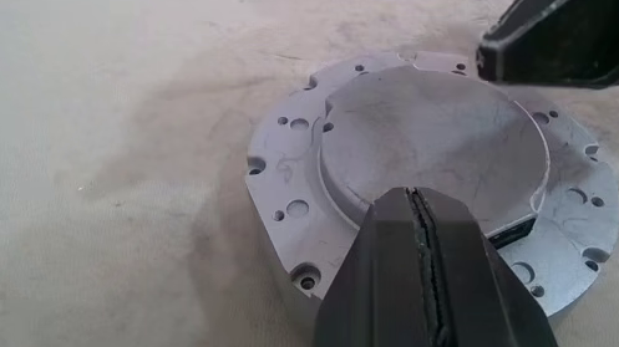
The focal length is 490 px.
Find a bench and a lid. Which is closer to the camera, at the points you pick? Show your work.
Bench: at (108, 111), depth ≈ 17.4 cm
Lid: at (434, 128), depth ≈ 12.9 cm
Depths: 12.9 < 17.4
Closer to the camera: lid
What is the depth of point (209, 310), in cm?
12.5
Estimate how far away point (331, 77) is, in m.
0.153
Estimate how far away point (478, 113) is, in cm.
13.3
